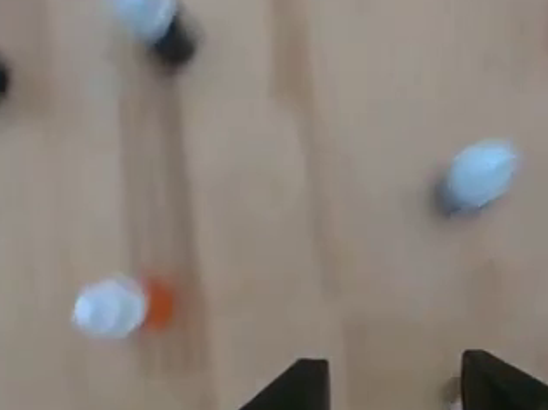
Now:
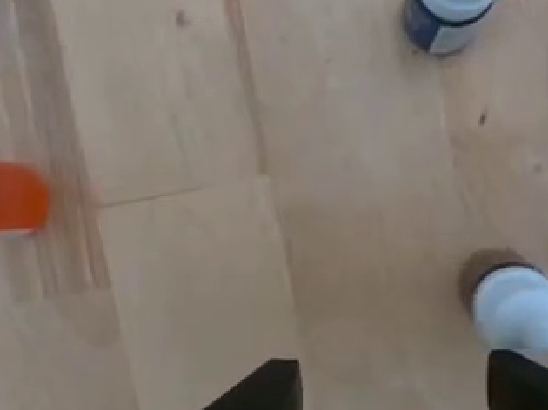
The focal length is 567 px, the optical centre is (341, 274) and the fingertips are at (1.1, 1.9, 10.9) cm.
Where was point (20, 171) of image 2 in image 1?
[159, 285]
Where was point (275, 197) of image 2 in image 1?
[340, 311]
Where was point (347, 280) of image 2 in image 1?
[389, 375]
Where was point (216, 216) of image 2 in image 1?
[296, 323]
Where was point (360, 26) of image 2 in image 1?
[405, 197]
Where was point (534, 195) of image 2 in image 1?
[529, 320]
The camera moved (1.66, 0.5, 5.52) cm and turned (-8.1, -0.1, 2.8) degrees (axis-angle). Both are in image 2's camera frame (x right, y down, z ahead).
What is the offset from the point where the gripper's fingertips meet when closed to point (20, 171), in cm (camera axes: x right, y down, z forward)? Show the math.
Match in image 1: (159, 285)
Lens distortion: small
Without the rotation = (159, 285) rotated by (8.1, 0.1, -2.8) degrees = (158, 213)
Disparity in x = 158 - 20 = 138 px
Pixels from centre = 158 - 341 = -183 px
Depth = (focal length * move right - pixels from centre * move ahead) / disparity = (567 * 1.66 - (-183) * 5.52) / 138 = (941.22 - (-1010.16)) / 138 = 1951.38 / 138 = 14.1 cm
Right of the camera = (x - centre x) * depth / focal length = (20 - 341) * 14.1 / 567 = -8.0 cm
Down from the camera = (y - centre y) * depth / focal length = (171 - 274) * 14.1 / 567 = -2.6 cm
From the fingertips = (right, down, depth) - fingertips = (-8.0, -2.6, 14.1) - (1.1, 1.9, 10.9) = (-9.1, -4.5, 3.2) cm
Is that point where the fingertips would close? no
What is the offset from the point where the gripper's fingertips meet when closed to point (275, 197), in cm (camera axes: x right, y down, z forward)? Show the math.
Match in image 1: (340, 311)
Lens distortion: small
Without the rotation = (340, 311) rotated by (8.1, 0.1, -2.8) degrees = (341, 231)
Disparity in x = 341 - 275 = 66 px
Pixels from centre = 341 - 341 = 0 px
Depth = (focal length * move right - pixels from centre * move ahead) / disparity = (567 * 1.66 - 0 * 5.52) / 66 = (941.22 - 0) / 66 = 941.22 / 66 = 14.3 cm
Right of the camera = (x - centre x) * depth / focal length = (275 - 341) * 14.3 / 567 = -1.7 cm
Down from the camera = (y - centre y) * depth / focal length = (197 - 274) * 14.3 / 567 = -1.9 cm
From the fingertips = (right, down, depth) - fingertips = (-1.7, -1.9, 14.3) - (1.1, 1.9, 10.9) = (-2.8, -3.8, 3.4) cm
Is that point where the fingertips would close? no
